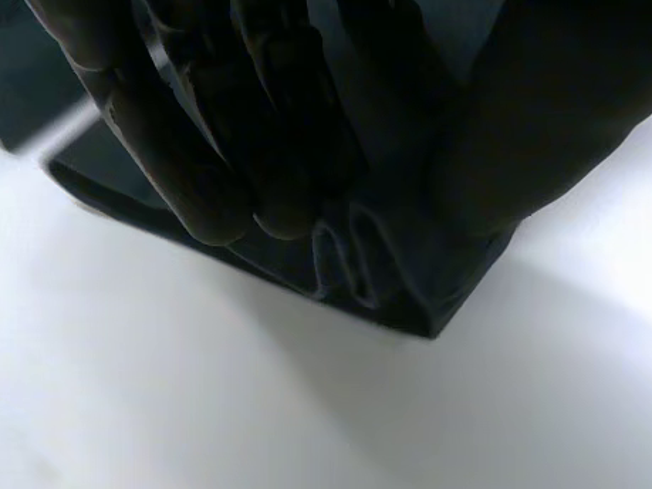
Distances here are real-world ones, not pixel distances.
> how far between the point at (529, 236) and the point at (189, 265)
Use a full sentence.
Between the point at (529, 236) and the point at (189, 265), the distance is 13 centimetres.
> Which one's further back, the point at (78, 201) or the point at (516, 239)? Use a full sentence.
As for the point at (78, 201) and the point at (516, 239), the farther away is the point at (78, 201).
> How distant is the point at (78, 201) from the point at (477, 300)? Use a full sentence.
A straight line from the point at (477, 300) to the point at (78, 201) would be 19 centimetres long.
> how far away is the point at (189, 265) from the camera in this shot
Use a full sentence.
Looking through the camera, the point at (189, 265) is about 23 centimetres away.
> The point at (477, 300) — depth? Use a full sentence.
Along the camera's viewing axis, the point at (477, 300) is 19 centimetres out.
